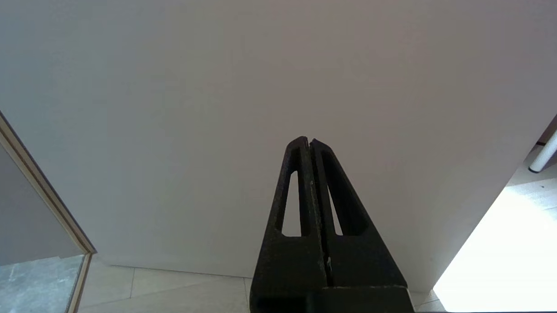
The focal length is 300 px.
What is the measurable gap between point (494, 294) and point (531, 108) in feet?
2.14

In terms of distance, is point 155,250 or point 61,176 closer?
point 61,176

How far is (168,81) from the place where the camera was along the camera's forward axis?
47.4 centimetres

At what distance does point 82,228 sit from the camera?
0.76m

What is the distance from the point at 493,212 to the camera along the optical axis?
1.04 meters

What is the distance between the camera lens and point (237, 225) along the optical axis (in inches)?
27.27

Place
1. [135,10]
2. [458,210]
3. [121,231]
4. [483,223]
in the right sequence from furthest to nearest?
[483,223]
[121,231]
[458,210]
[135,10]

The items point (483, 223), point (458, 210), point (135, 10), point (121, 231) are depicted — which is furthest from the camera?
point (483, 223)

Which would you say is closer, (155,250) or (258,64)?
(258,64)

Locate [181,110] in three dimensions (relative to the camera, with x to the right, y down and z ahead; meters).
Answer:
(-0.164, -0.078, 0.505)

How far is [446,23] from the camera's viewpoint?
0.38 meters

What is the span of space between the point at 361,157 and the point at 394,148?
0.06 m

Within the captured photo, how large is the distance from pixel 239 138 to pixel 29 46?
348 mm

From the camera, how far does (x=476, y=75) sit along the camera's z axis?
42.1cm

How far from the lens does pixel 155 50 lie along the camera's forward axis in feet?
1.45

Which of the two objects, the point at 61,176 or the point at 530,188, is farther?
the point at 530,188

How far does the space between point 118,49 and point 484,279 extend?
1.08 metres

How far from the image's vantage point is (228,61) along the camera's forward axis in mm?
444

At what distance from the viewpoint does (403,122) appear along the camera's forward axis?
0.48m

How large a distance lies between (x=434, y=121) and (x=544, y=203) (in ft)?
3.16

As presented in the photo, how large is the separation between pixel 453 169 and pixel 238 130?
39.4cm

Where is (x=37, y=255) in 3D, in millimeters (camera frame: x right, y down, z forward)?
(-692, 285, 851)

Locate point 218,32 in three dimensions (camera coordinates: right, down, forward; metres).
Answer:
(-0.085, -0.174, 0.418)
